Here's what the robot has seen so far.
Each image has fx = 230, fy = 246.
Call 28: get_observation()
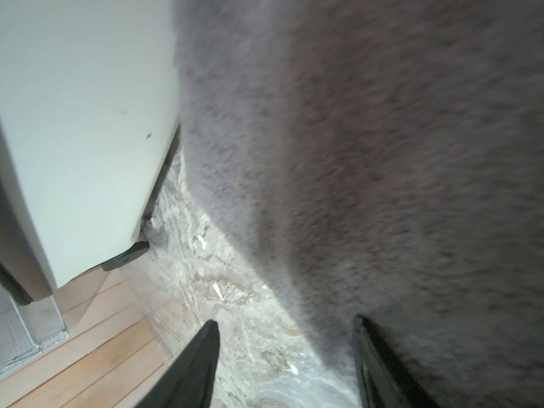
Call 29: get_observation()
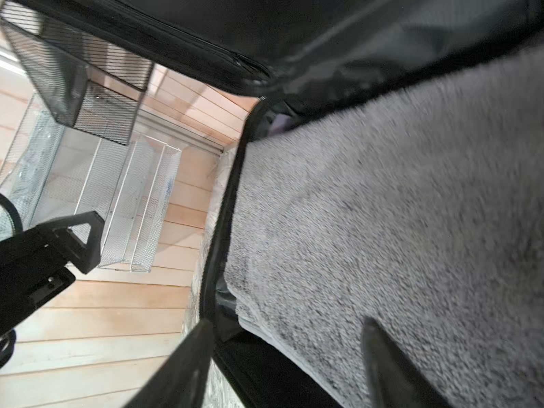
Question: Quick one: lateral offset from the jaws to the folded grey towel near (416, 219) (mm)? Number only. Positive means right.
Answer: 85

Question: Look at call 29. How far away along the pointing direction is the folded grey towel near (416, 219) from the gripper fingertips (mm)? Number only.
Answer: 60

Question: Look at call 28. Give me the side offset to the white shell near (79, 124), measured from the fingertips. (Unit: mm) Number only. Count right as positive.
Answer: -88

